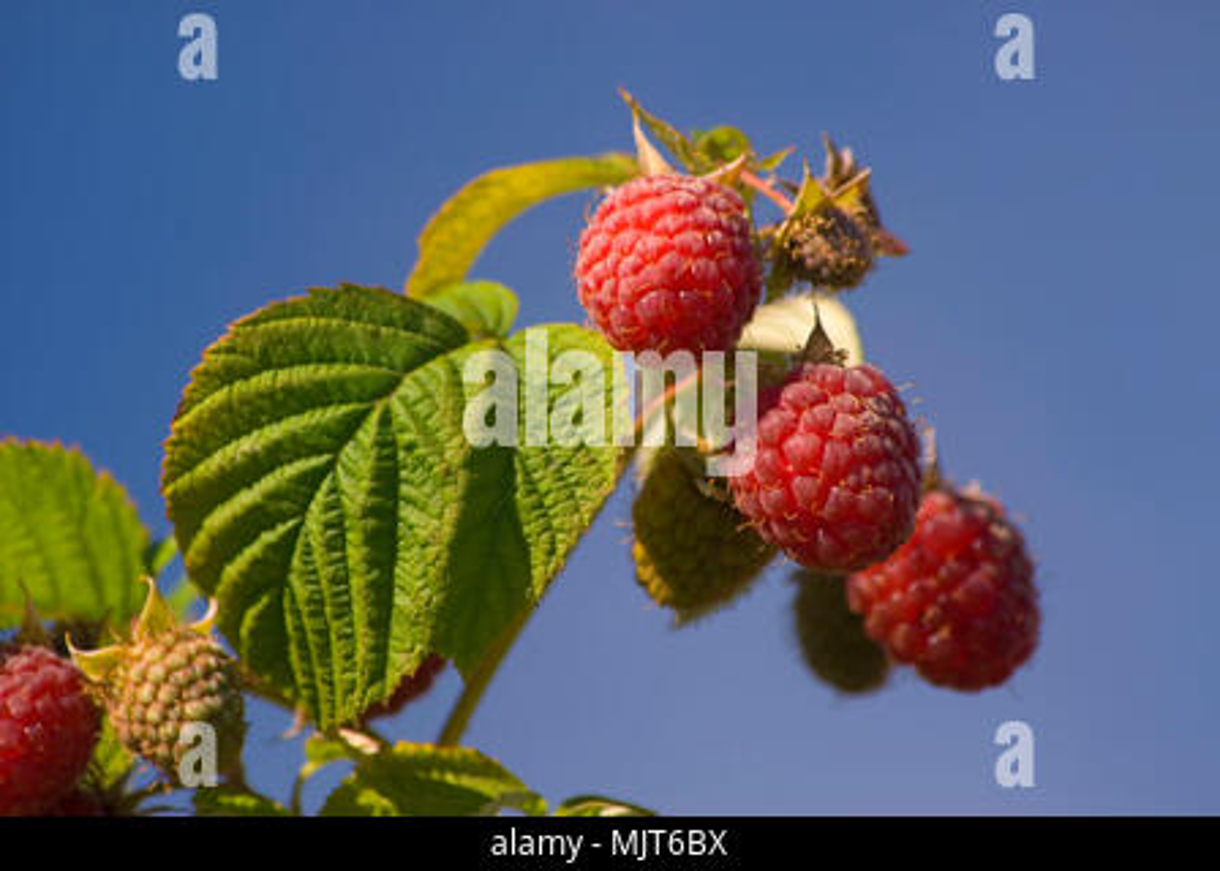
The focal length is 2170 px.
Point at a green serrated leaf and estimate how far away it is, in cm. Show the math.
Location: (371, 494)
Opposite edges: (186, 548), (605, 417)
Size in the image = sqrt((605 - 186)^2 + (548 - 417)^2) = 439 px
Real size: about 4.4 cm
Distance from the camera = focal length * real size / size in the image = 2170 * 4.4 / 439 = 21.7 cm
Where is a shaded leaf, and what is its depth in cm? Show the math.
Location: (431, 785)
Opposite edges: (328, 798), (532, 790)
Size in the image = sqrt((532 - 328)^2 + (798 - 790)^2) = 204 px
Real size: about 2.2 cm
Distance from the camera = focal length * real size / size in the image = 2170 * 2.2 / 204 = 23.4 cm
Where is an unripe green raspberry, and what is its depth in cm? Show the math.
Location: (170, 689)
Opposite edges: (132, 630), (235, 771)
Size in the image = sqrt((235 - 132)^2 + (771 - 630)^2) = 175 px
Real size: about 1.7 cm
Distance from the camera = focal length * real size / size in the image = 2170 * 1.7 / 175 = 21.1 cm
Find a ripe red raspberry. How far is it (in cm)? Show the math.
Location: (834, 469)
Opposite edges: (823, 570), (842, 368)
Size in the image = sqrt((842 - 823)^2 + (570 - 368)^2) = 203 px
Real size: about 2.0 cm
Distance from the camera = focal length * real size / size in the image = 2170 * 2.0 / 203 = 21.4 cm
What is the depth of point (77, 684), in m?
0.223
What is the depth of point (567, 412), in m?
0.217
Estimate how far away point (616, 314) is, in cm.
21.0
